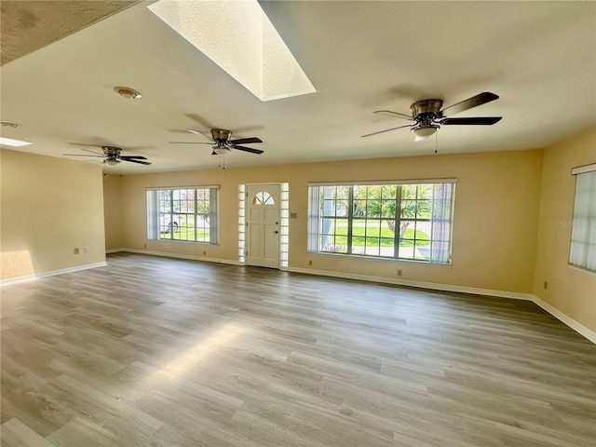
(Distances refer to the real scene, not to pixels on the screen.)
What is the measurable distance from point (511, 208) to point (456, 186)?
88cm

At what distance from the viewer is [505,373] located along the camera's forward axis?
6.86 ft

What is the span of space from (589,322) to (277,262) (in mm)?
4869

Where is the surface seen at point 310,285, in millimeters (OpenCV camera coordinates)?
(239, 1178, 4469)

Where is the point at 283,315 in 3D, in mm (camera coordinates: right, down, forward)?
(-196, 1245, 3188)

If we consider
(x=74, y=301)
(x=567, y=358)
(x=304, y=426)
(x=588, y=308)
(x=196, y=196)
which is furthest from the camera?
(x=196, y=196)

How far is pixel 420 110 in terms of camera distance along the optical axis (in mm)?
2184

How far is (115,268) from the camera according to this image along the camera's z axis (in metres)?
5.47

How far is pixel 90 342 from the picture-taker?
2471 millimetres

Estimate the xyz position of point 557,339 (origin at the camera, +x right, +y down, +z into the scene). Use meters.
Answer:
(2.96, 1.32, 2.68)

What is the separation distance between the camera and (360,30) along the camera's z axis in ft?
4.30

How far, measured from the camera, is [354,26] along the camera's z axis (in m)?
1.29

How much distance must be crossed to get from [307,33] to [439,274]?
4.46 m

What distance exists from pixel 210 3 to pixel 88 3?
98cm

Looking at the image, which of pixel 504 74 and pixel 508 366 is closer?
pixel 504 74

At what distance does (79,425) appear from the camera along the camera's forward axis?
1.54 metres

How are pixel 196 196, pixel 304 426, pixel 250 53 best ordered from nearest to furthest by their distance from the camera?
pixel 304 426 < pixel 250 53 < pixel 196 196

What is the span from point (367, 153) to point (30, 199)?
6547 millimetres

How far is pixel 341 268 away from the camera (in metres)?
5.07

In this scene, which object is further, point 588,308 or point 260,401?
point 588,308

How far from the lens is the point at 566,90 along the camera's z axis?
1.93 m

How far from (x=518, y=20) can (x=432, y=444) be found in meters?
2.45

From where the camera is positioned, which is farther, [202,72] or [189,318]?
[189,318]
